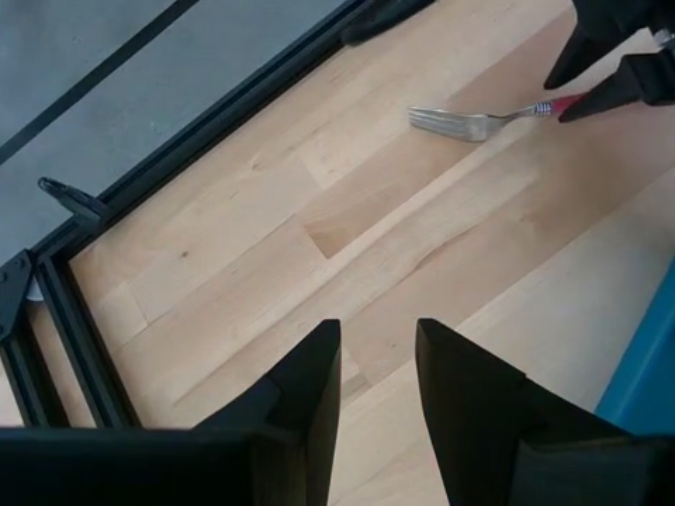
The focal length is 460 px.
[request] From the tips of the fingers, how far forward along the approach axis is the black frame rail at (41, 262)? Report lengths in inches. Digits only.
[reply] 10
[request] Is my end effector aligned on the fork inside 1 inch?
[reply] Nope.
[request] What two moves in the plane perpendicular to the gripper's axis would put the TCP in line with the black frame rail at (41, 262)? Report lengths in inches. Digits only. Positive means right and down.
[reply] (-10, 3)
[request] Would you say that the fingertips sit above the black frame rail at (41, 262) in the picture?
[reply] Nope.
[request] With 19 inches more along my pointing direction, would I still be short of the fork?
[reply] Nope.
